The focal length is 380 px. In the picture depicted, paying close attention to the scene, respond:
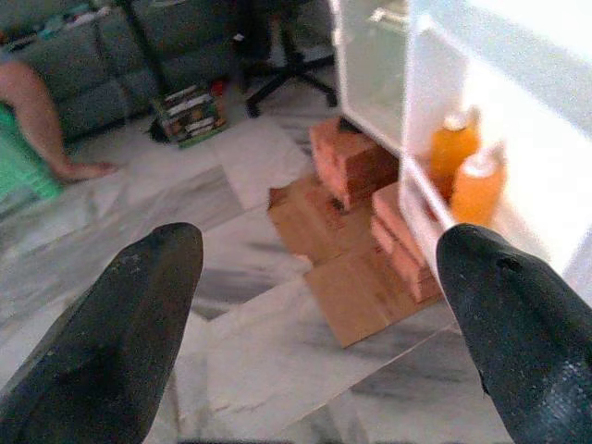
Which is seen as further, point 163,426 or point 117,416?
point 163,426

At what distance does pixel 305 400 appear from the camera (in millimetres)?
789

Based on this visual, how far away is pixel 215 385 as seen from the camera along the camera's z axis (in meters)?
0.84

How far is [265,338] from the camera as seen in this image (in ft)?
2.93

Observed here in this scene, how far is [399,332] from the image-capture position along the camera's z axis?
84.7 cm

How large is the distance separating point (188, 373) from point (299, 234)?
45.7 centimetres

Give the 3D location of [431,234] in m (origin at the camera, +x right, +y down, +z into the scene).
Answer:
(0.206, 0.017, 0.581)

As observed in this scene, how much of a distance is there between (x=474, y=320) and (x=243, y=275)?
97.2cm

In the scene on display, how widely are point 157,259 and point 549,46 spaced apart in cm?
41.3

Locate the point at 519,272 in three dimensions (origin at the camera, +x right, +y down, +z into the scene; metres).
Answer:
(0.042, 0.009, 0.070)

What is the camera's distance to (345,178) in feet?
3.36

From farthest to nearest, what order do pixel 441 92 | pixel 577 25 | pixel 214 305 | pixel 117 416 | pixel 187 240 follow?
pixel 214 305 > pixel 441 92 > pixel 577 25 > pixel 187 240 > pixel 117 416

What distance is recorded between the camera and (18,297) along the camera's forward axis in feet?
3.77

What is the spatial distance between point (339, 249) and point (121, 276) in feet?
3.15

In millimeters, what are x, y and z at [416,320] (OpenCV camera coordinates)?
(271, 222, 859)

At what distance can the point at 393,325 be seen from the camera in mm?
861

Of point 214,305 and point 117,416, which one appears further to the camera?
point 214,305

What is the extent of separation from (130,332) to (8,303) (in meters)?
1.39

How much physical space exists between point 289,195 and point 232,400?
24.29 inches

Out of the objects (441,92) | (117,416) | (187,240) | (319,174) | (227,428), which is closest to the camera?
(117,416)

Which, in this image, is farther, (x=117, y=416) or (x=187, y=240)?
(x=187, y=240)

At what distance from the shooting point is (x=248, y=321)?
3.059 feet

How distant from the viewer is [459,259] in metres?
0.09
